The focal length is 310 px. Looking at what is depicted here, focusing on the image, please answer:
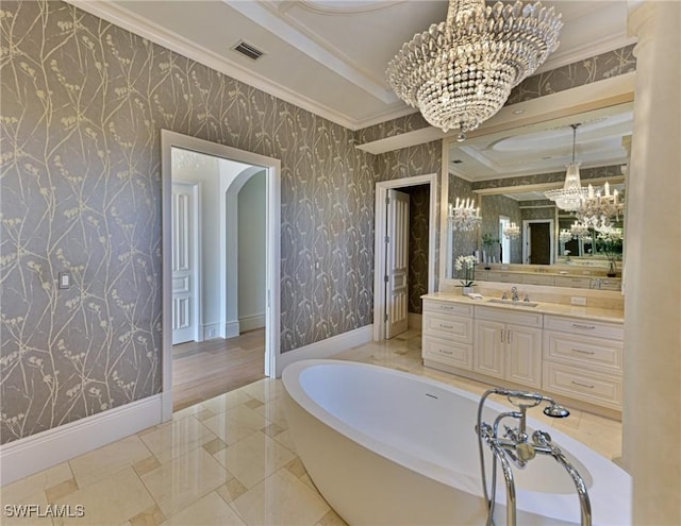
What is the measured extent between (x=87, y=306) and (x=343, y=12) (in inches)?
108

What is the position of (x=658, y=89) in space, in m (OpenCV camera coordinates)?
(0.54, -0.29, 0.53)

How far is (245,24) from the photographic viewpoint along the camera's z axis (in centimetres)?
229

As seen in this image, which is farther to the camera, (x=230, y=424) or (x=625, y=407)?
(x=230, y=424)

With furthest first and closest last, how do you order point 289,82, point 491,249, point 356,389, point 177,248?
point 177,248 > point 491,249 > point 289,82 > point 356,389

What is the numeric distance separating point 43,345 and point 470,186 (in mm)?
4146

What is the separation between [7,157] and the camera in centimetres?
177

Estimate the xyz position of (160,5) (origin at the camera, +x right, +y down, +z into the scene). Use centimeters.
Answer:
(-123, -175, 211)

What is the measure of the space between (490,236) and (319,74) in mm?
2563

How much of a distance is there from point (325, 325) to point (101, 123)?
2.90m

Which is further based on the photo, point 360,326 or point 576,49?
point 360,326

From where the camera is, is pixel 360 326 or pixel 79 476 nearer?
pixel 79 476

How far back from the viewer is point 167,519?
5.19 feet

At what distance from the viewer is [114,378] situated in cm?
222

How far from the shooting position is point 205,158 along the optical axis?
15.2ft

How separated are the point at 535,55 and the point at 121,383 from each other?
3.51 m

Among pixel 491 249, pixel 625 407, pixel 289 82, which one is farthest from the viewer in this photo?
pixel 491 249

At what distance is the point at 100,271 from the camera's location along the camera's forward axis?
2129mm

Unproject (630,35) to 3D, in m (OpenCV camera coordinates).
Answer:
(0.62, -0.48, 0.66)

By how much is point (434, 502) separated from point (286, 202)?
2883 mm

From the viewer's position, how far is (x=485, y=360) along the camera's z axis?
3195 millimetres

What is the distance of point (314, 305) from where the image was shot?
3.78 m

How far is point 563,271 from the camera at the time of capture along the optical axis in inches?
126
